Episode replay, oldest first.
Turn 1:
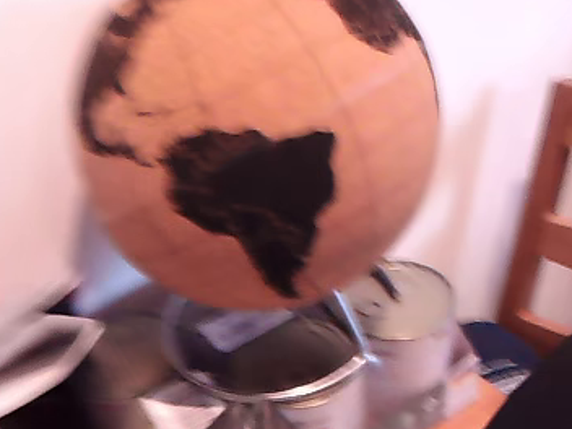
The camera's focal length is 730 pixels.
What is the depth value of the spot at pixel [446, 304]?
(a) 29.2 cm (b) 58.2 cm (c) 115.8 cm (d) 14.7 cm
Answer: (b)
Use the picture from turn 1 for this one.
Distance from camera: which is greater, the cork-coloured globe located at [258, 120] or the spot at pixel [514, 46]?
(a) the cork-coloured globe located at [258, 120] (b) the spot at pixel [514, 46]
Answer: (b)
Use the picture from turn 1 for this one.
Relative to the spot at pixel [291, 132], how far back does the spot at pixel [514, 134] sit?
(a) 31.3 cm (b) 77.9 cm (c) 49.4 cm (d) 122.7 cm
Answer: (c)
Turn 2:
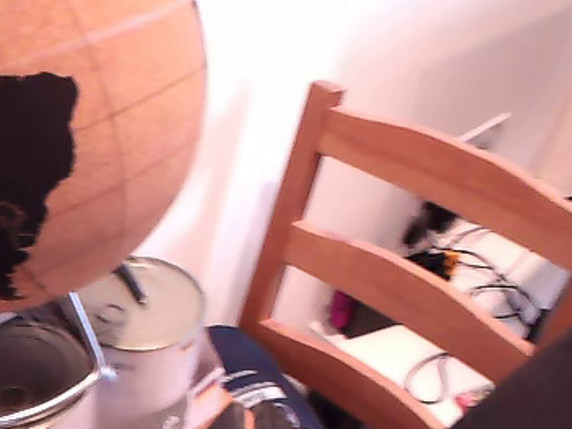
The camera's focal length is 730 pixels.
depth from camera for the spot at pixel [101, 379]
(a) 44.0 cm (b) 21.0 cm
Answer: (a)
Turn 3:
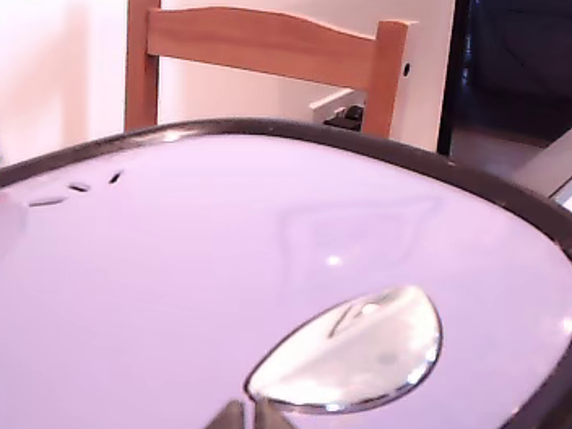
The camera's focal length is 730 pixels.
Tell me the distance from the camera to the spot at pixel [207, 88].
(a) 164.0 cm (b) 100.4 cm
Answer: (b)
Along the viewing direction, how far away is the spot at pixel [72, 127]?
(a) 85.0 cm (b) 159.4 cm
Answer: (a)
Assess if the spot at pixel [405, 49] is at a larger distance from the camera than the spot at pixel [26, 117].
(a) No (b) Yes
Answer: (a)
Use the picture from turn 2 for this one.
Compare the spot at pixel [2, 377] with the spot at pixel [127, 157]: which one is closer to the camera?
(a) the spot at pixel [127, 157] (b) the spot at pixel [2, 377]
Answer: (a)
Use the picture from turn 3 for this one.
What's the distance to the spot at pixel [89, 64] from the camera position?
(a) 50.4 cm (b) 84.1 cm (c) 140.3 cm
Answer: (b)
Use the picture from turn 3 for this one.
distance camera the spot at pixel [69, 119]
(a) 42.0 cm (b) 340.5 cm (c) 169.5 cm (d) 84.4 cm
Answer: (d)
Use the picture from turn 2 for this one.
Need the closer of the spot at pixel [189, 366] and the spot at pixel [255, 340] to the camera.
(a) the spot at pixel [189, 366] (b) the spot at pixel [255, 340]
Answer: (a)
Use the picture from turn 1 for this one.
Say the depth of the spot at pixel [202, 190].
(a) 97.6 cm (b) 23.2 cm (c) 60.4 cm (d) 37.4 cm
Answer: (d)
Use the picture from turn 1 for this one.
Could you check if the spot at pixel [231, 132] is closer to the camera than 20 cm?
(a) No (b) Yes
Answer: (a)
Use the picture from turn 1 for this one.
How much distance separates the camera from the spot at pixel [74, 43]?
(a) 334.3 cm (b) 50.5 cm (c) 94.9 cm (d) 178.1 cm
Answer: (b)
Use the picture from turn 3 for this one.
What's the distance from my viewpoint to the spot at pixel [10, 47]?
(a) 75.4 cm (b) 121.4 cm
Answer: (a)
